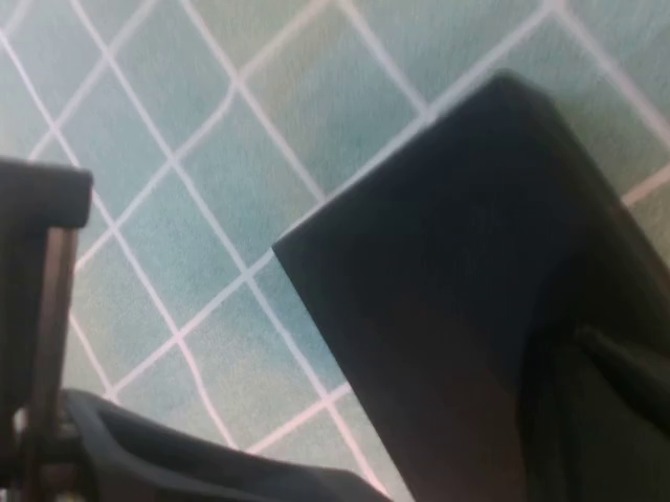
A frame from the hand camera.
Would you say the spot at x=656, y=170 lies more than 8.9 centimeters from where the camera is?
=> Yes.
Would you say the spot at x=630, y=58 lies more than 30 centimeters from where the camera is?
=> No.
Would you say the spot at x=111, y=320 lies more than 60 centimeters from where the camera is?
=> No.
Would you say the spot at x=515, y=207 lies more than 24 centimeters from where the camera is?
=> No.
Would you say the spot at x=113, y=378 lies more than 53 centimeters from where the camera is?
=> No.
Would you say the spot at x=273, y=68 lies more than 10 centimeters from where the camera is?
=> Yes.
